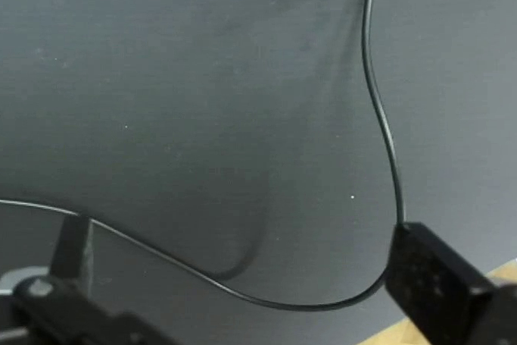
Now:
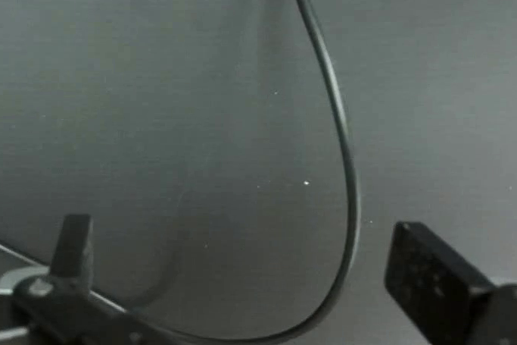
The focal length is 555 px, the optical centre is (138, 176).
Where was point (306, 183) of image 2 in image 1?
[358, 195]
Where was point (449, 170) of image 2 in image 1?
[460, 186]
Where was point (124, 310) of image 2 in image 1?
[217, 283]
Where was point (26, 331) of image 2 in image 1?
on the gripper
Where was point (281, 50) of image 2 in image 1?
[349, 103]
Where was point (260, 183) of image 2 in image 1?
[325, 195]
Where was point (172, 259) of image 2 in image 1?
[256, 248]
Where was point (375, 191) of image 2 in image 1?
[406, 201]
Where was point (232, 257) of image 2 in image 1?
[300, 246]
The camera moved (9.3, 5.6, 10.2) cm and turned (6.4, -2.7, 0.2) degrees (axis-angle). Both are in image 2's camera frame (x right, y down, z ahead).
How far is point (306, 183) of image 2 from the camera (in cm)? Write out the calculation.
Same point in image 1: (358, 195)
Lens distortion: small
Without the rotation = (358, 195) rotated by (-6.4, 2.7, -0.2) degrees = (392, 258)
Disparity in x = 392 - 306 = 86 px
Pixels from centre = 392 - 138 = 254 px
Depth = (focal length * move right - pixels from centre * move ahead) / disparity = (555 * 9.3 - 254 * 10.2) / 86 = (5161.5 - 2590.8) / 86 = 2570.7 / 86 = 29.9 cm
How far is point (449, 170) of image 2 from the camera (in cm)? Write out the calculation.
Same point in image 1: (460, 186)
Lens distortion: small
Without the rotation = (460, 186) rotated by (-6.4, 2.7, -0.2) degrees = (499, 248)
Disparity in y = 248 - 170 = 78 px
Pixels from centre = 248 - 176 = 72 px
Depth = (focal length * move down - pixels from centre * move ahead) / disparity = (555 * 5.6 - 72 * 10.2) / 78 = (3108 - 734.4) / 78 = 2373.6 / 78 = 30.4 cm
